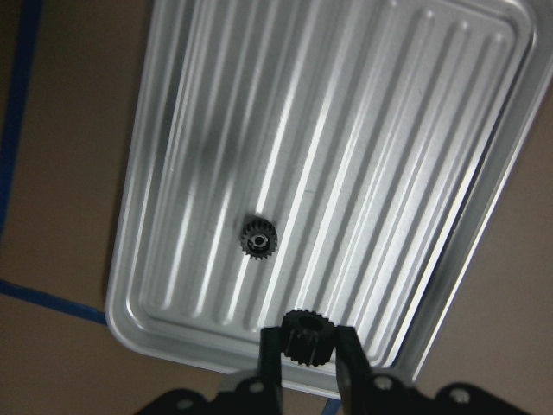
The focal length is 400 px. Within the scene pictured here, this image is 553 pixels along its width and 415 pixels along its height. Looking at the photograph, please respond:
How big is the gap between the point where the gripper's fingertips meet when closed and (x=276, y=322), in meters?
0.14

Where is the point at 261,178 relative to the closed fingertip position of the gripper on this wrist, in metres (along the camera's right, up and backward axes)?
(-0.024, 0.078, -0.108)

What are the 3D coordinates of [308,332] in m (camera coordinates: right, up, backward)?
(0.010, -0.047, -0.148)

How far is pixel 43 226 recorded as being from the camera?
10.94 inches

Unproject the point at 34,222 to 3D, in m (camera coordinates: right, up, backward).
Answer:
(-0.172, -0.012, -0.277)

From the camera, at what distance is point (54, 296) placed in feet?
0.95

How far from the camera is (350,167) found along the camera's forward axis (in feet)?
0.87

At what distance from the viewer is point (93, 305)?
294mm

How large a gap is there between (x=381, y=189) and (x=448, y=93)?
0.240 ft

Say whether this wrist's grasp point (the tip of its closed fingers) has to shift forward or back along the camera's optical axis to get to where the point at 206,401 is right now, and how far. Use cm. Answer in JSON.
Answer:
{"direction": "back", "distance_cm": 5.0}

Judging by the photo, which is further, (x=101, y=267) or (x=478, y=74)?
(x=101, y=267)

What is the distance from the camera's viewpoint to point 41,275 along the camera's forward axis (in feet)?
0.94

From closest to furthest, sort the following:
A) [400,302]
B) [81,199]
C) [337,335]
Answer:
1. [337,335]
2. [81,199]
3. [400,302]

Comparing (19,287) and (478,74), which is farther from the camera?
(19,287)

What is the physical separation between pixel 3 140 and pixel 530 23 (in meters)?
0.34

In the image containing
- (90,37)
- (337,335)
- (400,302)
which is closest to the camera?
(337,335)

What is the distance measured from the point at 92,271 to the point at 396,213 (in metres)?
0.22

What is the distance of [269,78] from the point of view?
25.0cm

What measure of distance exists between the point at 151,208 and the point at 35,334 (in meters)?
0.14

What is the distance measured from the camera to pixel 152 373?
311 mm

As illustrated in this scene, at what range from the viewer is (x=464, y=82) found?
0.25m

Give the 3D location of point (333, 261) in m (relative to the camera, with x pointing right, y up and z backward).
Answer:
(0.037, -0.040, -0.284)

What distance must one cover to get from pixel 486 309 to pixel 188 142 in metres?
0.25

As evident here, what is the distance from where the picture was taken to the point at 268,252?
0.27 meters

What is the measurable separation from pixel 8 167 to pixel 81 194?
0.05 metres

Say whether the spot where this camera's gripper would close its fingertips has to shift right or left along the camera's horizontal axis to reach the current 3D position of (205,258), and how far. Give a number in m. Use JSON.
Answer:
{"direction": "left", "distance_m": 0.065}
